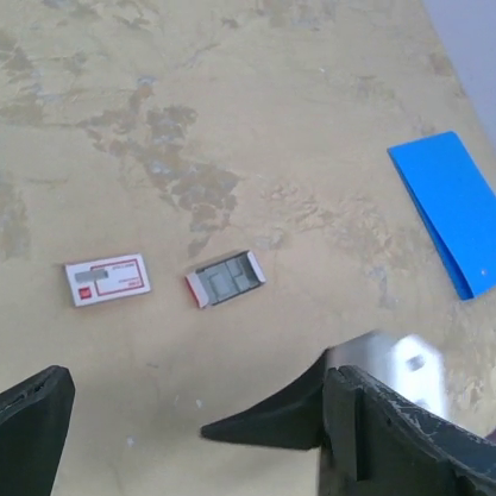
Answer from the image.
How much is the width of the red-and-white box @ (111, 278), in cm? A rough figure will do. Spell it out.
four centimetres

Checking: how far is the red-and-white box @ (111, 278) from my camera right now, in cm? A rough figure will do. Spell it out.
forty-five centimetres

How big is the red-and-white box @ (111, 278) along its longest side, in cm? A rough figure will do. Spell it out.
seven centimetres

